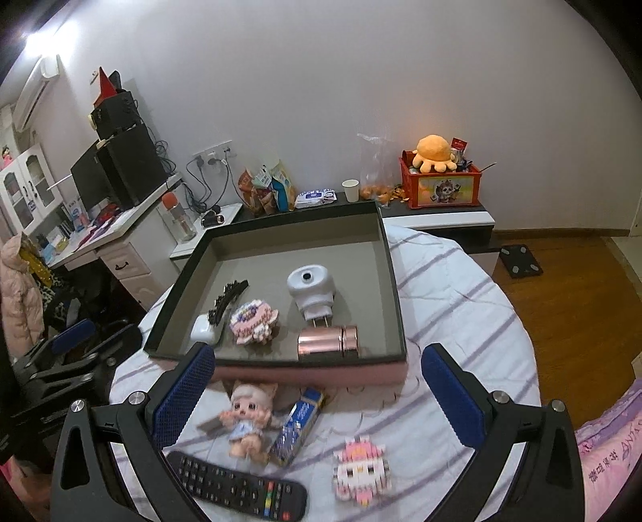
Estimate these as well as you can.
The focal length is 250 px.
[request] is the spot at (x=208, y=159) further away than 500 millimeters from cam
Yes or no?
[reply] yes
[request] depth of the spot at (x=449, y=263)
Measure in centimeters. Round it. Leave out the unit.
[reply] 29
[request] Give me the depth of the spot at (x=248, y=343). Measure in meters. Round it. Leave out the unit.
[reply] 0.27
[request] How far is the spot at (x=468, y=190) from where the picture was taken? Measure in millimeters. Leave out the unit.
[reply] 843
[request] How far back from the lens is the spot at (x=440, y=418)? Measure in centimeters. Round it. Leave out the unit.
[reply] 17
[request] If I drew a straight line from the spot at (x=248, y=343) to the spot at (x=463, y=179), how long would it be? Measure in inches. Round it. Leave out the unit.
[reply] 38
